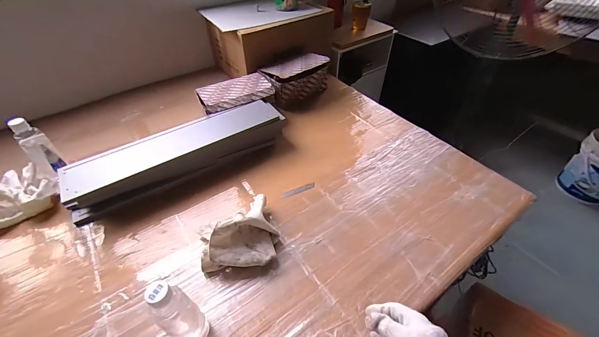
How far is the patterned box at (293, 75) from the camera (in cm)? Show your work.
Edges: (267, 80), (330, 59)
Physical size ~ 25.2 cm
Apparent size = sqrt((330 - 267)**2 + (80 - 59)**2) = 66 px
Focal length ~ 280 px
Distance = focal length * physical size / apparent size = 280 * 25.2 / 66 = 106.9 cm
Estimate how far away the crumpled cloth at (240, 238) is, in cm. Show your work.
Edges: (259, 193), (259, 265)
Physical size ~ 16.2 cm
Apparent size = 265 - 193 = 72 px
Distance = focal length * physical size / apparent size = 280 * 16.2 / 72 = 63.0 cm
